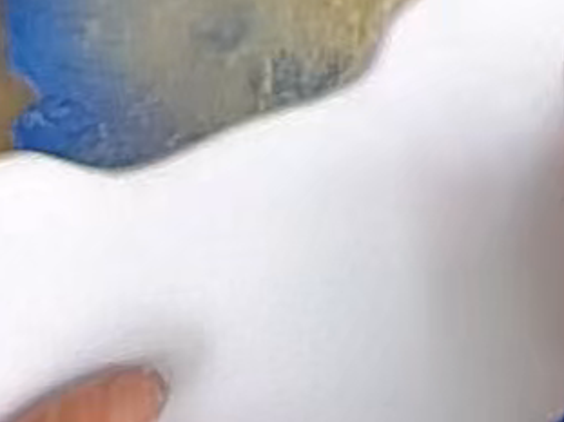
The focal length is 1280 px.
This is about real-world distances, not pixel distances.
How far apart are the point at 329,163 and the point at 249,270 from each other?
0.04 m

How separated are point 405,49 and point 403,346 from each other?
0.09m

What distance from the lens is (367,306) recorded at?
0.37m

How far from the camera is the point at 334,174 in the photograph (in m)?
0.36

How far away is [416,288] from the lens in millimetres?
375

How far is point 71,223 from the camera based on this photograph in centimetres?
34.5

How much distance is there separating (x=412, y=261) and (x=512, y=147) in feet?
0.15

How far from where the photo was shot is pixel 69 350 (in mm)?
355

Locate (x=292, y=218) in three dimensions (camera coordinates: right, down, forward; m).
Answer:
(0.003, 0.002, 0.362)

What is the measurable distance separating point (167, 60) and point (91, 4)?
0.04 m

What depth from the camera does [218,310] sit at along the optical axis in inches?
14.17

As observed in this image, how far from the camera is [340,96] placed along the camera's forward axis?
366mm

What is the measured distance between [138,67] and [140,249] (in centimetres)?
20.0

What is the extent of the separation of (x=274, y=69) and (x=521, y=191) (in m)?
0.18

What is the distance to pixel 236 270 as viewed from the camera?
1.179 ft

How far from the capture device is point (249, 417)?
1.207ft

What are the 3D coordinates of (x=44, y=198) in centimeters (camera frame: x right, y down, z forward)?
(-6.4, -0.3, 34.2)

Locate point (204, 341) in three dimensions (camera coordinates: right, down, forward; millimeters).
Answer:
(-22, 37, 361)
